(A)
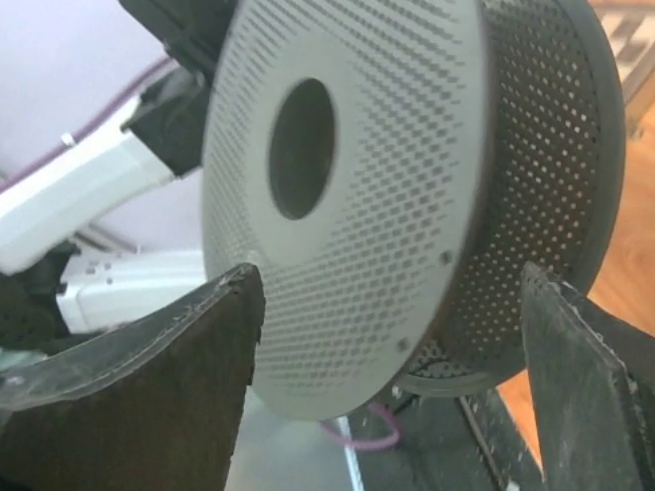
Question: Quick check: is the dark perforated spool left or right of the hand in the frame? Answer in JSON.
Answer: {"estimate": "right"}

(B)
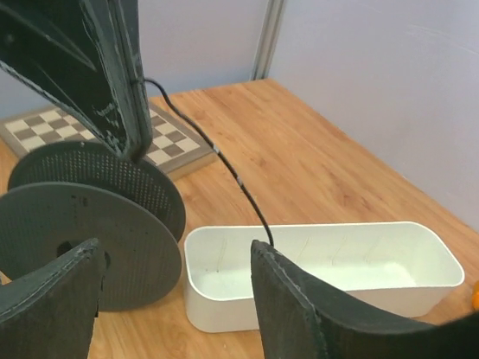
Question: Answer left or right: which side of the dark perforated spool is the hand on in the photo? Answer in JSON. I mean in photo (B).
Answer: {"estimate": "right"}

